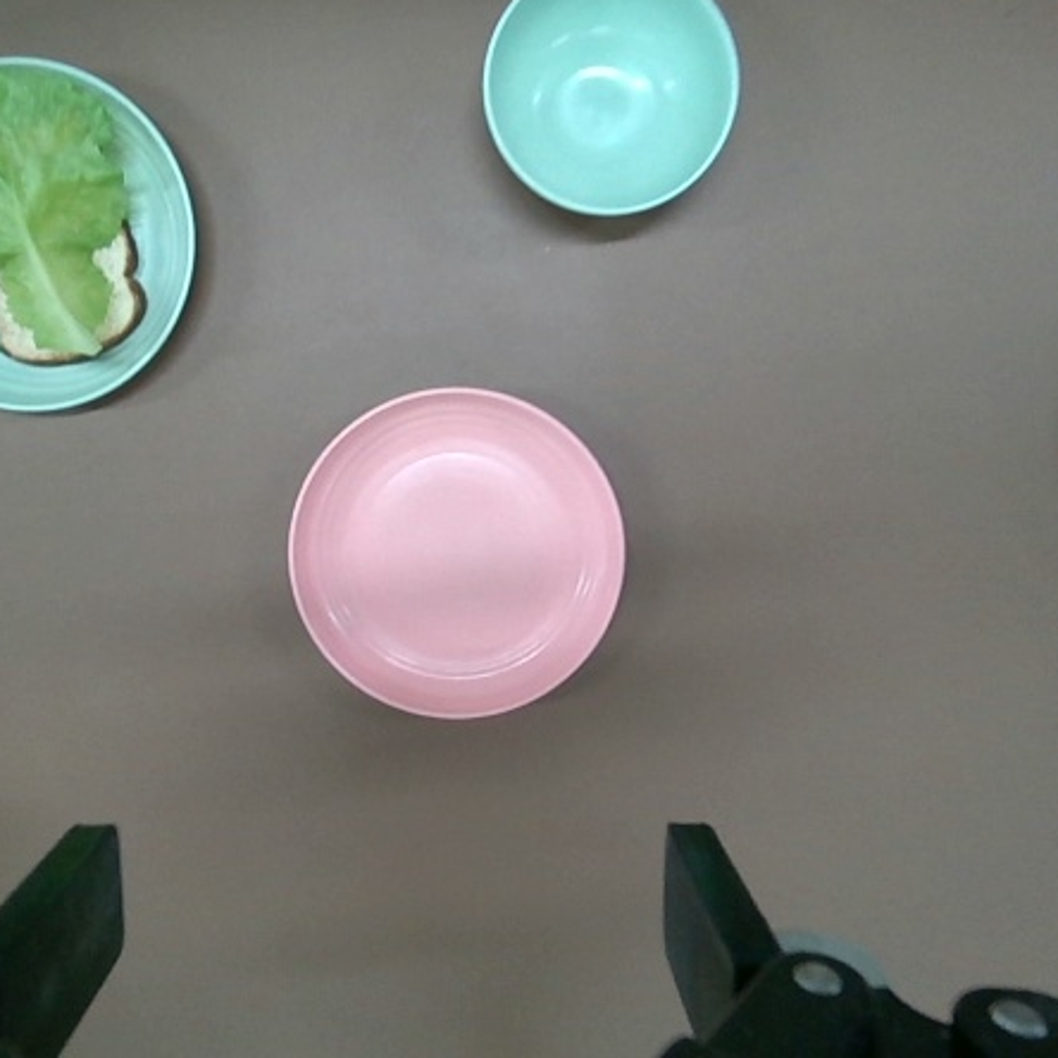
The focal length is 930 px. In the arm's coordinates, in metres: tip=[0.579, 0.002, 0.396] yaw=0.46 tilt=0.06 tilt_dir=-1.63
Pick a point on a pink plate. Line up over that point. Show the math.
Pink plate: at (458, 539)
Where the gripper would land: (457, 503)
Offset right in the picture ≈ 0.000 m
Offset up in the picture ≈ -0.022 m
Picture right, in the arm's axes = (cos(yaw), sin(yaw)) = (cos(0.46), sin(0.46)) = (0.896, 0.444)
Picture up, in the arm's axes = (-sin(yaw), cos(yaw)) = (-0.444, 0.896)
Move = offset right · picture right + offset up · picture up = 0.000 · (0.896, 0.444) + (-0.022) · (-0.444, 0.896) = (0.010, -0.020) m
Target = tip + move = (0.579, 0.002) + (0.010, -0.020) = (0.589, -0.018) m
Distance to move = √(0.010² + (-0.020)²) = 0.022 m
Already lined up (within 0.02 m)? 0.022 ≥ 0.02, so no
